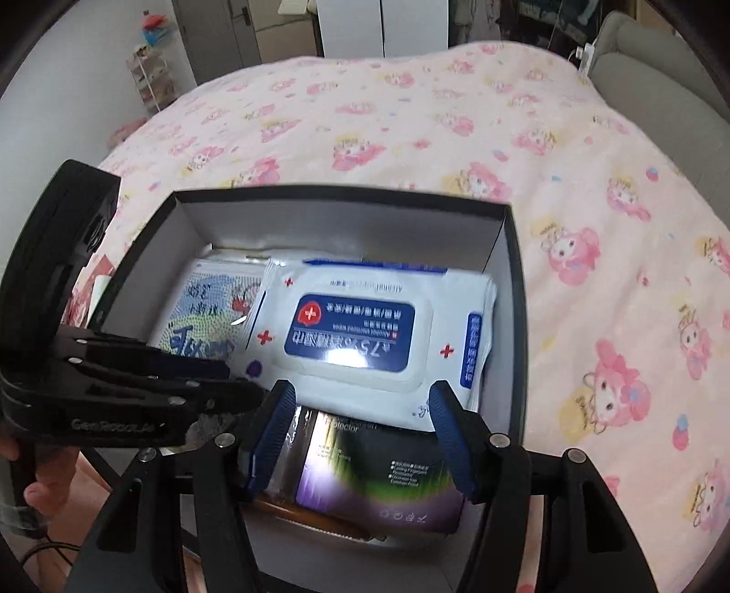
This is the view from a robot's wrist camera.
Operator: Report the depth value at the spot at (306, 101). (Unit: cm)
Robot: 48.7 centimeters
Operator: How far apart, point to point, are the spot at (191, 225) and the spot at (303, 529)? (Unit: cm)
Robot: 28.9 centimeters
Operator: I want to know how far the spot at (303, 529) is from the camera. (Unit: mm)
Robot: 145 millimeters
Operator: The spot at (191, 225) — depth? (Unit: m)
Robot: 0.242 meters
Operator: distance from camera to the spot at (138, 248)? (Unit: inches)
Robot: 7.2 inches
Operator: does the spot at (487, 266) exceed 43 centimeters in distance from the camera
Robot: no
